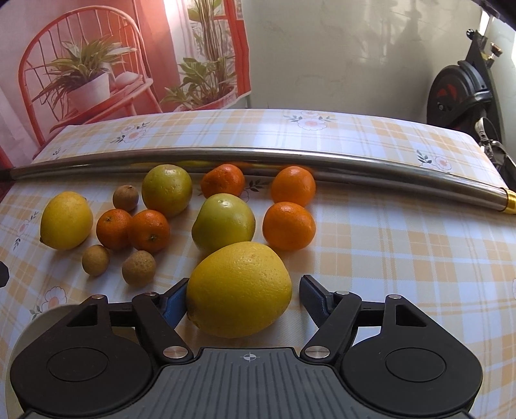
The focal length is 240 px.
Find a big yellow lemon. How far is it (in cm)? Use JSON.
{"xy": [238, 288], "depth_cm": 11.9}
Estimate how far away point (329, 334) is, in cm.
6.6
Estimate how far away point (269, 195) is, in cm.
22.1
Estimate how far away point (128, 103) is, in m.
0.641
